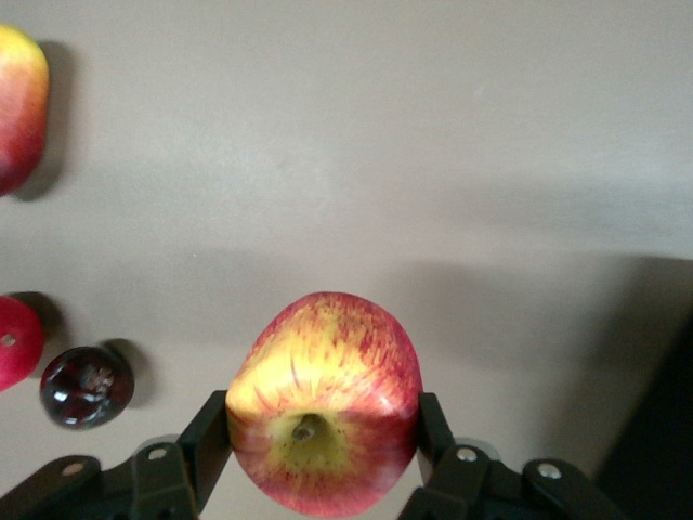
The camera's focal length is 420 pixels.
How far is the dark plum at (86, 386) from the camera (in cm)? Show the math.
True size ≈ 6.0 cm
Edges: (71, 348), (101, 424)
Size in pixels = √((101 − 71)² + (424 − 348)²) = 82 px
Depth = focal length × true size / size in pixels = 420 × 6.0 / 82 = 30.7 cm
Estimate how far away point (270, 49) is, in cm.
28.4
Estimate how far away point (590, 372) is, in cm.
29.7
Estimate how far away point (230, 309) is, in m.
0.322
